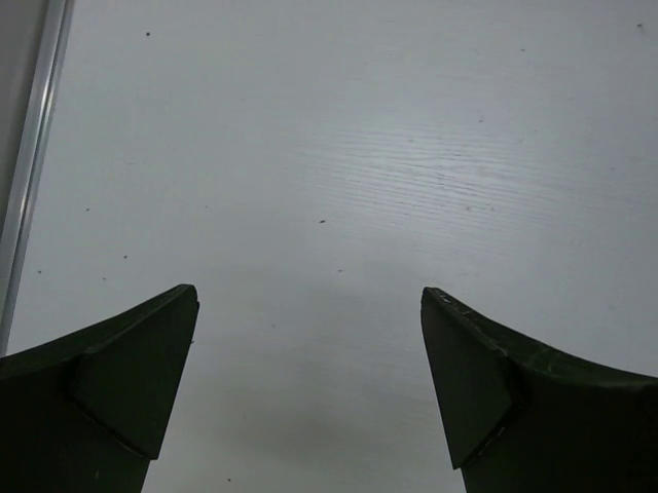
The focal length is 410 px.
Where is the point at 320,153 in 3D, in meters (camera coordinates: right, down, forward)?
(-0.001, -0.083, 0.347)

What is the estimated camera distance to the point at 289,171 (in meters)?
0.351

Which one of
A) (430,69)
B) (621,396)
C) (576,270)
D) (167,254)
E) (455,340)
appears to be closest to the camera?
(621,396)

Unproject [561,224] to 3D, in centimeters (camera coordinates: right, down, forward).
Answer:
(19.1, -2.1, 31.7)

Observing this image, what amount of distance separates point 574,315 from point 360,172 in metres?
0.204

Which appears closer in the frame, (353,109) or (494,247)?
(494,247)

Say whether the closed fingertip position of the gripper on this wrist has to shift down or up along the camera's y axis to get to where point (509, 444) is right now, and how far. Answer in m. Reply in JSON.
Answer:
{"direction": "down", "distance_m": 0.022}

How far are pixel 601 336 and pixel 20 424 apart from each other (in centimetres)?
36.4

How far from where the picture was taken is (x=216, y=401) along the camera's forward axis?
13.83 inches

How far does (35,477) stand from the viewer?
71 millimetres

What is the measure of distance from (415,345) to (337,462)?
0.386 feet

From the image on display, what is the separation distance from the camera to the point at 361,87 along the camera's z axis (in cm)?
34.4

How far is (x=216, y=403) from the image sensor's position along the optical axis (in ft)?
1.153

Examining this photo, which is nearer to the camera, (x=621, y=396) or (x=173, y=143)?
(x=621, y=396)

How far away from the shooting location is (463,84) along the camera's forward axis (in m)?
0.332

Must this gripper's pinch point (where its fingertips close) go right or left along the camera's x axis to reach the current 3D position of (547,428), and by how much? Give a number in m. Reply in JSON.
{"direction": "right", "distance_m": 0.043}

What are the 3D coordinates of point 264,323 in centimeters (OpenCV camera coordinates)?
(-4.9, 6.3, 34.8)

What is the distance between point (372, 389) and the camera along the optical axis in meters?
0.332

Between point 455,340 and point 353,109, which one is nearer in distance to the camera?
point 455,340

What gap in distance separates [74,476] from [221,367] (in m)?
0.280

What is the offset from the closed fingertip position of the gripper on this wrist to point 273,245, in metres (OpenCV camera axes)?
(-0.035, -0.021, 0.200)

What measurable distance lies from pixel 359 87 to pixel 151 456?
12.40 inches

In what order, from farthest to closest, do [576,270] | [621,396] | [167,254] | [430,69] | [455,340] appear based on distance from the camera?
[167,254]
[430,69]
[576,270]
[455,340]
[621,396]

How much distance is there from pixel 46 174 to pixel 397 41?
349 mm

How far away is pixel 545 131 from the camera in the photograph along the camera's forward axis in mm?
322

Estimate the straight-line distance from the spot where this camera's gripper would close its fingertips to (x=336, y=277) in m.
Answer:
0.193

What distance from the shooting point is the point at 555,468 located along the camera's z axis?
0.067 meters
